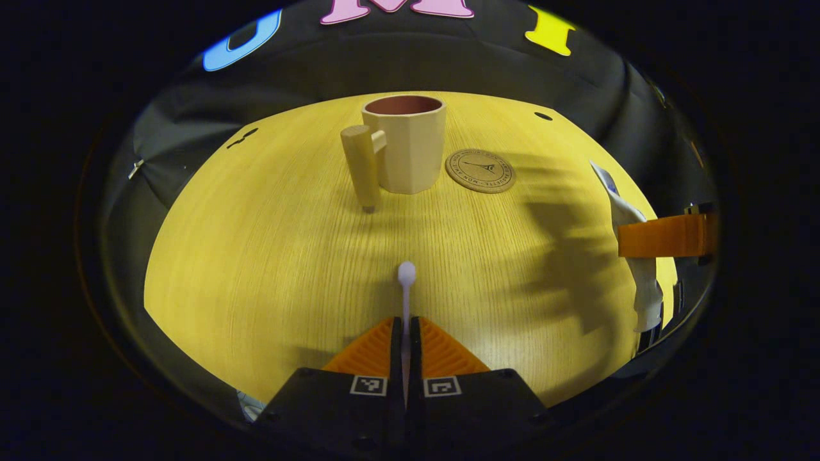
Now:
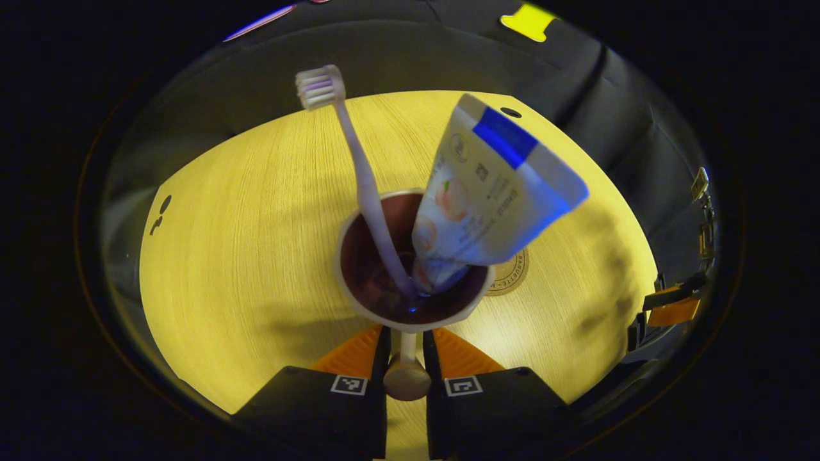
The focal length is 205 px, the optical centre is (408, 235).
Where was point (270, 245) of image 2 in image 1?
[330, 145]
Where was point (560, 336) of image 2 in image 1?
[546, 252]
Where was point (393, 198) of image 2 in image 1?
[408, 99]
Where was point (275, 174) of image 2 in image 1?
[349, 119]
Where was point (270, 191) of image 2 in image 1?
[342, 125]
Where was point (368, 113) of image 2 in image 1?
hidden
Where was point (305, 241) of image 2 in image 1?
hidden
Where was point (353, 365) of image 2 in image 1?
on the gripper
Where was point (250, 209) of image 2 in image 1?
[325, 132]
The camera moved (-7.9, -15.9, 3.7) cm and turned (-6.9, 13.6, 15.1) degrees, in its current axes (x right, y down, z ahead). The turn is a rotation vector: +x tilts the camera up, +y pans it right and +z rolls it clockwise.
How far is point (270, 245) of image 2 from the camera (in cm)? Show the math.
Same point in image 1: (330, 145)
Lens distortion: too large to triangulate
Depth by eye ≈ 18.4 cm
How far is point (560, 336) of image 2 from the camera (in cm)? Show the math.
Same point in image 1: (546, 252)
Lens distortion: too large to triangulate
Depth by eye ≈ 15.3 cm
